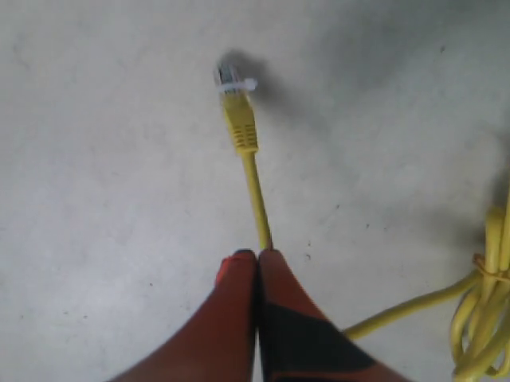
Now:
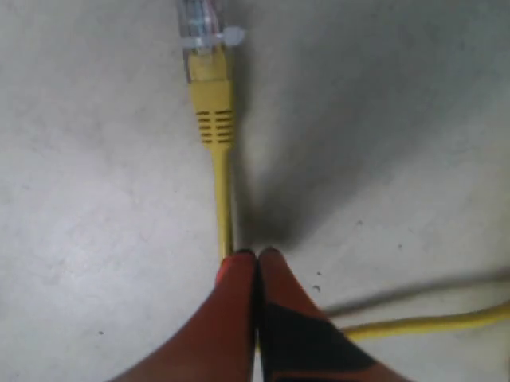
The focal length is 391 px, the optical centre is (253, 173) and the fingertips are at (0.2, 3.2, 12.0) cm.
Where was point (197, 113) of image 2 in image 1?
[233, 128]
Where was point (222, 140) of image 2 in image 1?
[251, 143]
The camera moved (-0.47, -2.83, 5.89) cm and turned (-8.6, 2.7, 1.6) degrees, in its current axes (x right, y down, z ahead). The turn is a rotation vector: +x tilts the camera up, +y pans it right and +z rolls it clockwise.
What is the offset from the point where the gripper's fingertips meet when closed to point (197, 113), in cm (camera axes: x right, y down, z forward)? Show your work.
Same point in image 1: (233, 128)
Lens distortion: small
With the camera's turn undone = (233, 128) rotated by (8.6, -2.7, -1.6) degrees = (211, 68)
Disparity in y = 68 - 113 = -45 px
Pixels from centre = 68 - 173 = -105 px
Depth = (focal length * move down - pixels from centre * move ahead) / disparity = (391 * (-2.83) - (-105) * 5.89) / (-45) = (-1106.53 - (-618.45)) / (-45) = -488.08 / (-45) = 10.8 cm
Right of the camera = (x - centre x) * depth / focal length = (197 - 253) * 10.8 / 391 = -1.5 cm
Down from the camera = (y - centre y) * depth / focal length = (113 - 173) * 10.8 / 391 = -1.7 cm
Offset = (right, down, depth) - fingertips = (-1.5, -1.7, 10.8) - (0.2, 3.2, 12.0) = (-1.7, -4.9, -1.2) cm
Between the fingers? no
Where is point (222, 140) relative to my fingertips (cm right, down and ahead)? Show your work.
Same point in image 1: (251, 143)
Lens distortion: small
With the camera's turn undone = (251, 143) rotated by (8.6, -2.7, -1.6) degrees = (231, 83)
Disparity in y = 83 - 140 = -57 px
Pixels from centre = 83 - 173 = -90 px
Depth = (focal length * move down - pixels from centre * move ahead) / disparity = (391 * (-2.83) - (-90) * 5.89) / (-57) = (-1106.53 - (-530.1)) / (-57) = -576.43 / (-57) = 10.1 cm
Right of the camera = (x - centre x) * depth / focal length = (222 - 253) * 10.1 / 391 = -0.8 cm
Down from the camera = (y - centre y) * depth / focal length = (140 - 173) * 10.1 / 391 = -0.9 cm
Offset = (right, down, depth) - fingertips = (-0.8, -0.9, 10.1) - (0.2, 3.2, 12.0) = (-1.0, -4.1, -1.9) cm
Between the fingers? no
